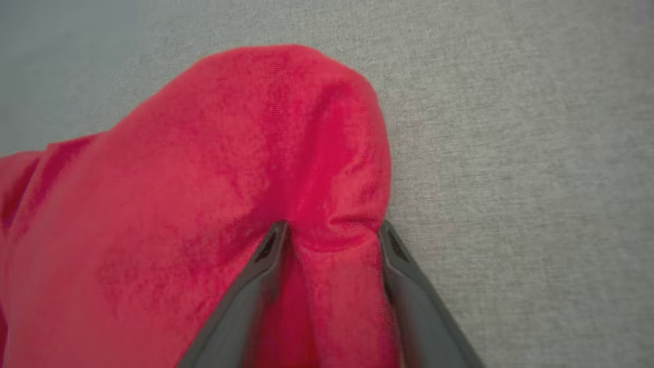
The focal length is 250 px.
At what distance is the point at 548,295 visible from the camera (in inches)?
3.20

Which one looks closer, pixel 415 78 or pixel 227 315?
pixel 227 315

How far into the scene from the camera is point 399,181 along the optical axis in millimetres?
103

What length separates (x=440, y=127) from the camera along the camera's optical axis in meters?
0.108

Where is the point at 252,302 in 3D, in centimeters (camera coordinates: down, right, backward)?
(2.7, -2.1, -7.0)

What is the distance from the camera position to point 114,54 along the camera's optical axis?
18.9cm

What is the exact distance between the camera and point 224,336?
0.061m

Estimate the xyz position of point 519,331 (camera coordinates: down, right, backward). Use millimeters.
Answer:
(41, 62, -80)

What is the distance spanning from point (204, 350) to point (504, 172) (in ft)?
0.373

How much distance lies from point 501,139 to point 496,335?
7.3 centimetres

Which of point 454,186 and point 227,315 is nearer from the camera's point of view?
point 227,315

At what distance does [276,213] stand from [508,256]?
86 mm

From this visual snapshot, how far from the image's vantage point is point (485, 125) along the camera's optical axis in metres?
0.104

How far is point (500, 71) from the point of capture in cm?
11.1

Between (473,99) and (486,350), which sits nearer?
(486,350)

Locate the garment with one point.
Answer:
[204,179]

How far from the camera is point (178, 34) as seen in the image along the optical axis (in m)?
0.186

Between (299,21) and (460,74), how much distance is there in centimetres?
10.5
